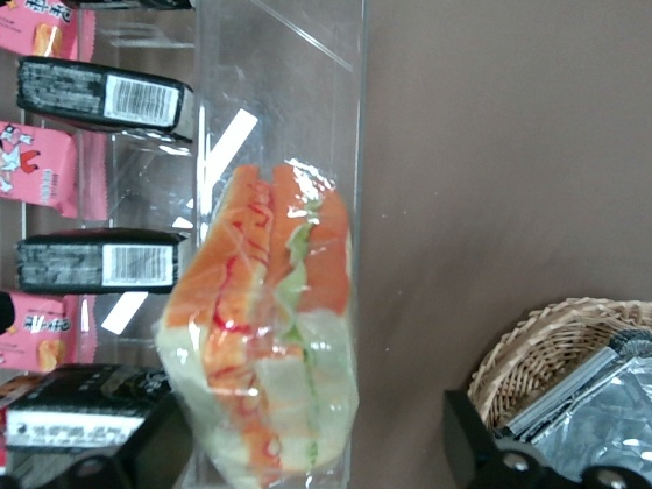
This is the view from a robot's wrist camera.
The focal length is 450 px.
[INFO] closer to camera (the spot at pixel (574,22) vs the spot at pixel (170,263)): The spot at pixel (170,263).
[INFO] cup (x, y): Not visible.
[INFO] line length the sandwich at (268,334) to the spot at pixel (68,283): 14.8 centimeters.
